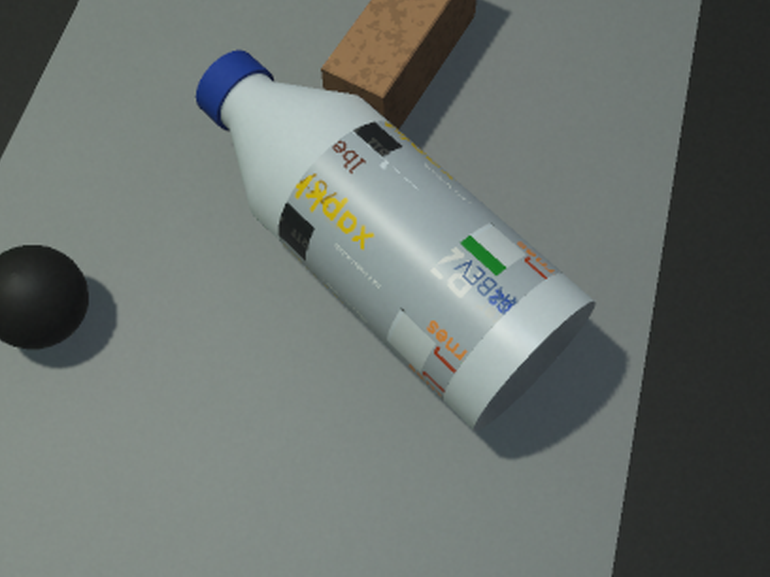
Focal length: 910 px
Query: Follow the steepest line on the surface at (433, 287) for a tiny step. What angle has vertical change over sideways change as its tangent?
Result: roughly 26 degrees
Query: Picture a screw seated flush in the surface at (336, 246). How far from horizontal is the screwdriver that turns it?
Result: roughly 39 degrees
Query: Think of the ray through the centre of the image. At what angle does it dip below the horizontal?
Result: roughly 66 degrees
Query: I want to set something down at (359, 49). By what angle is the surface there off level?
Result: roughly 0 degrees
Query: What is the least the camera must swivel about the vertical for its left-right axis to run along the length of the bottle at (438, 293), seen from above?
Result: roughly 46 degrees
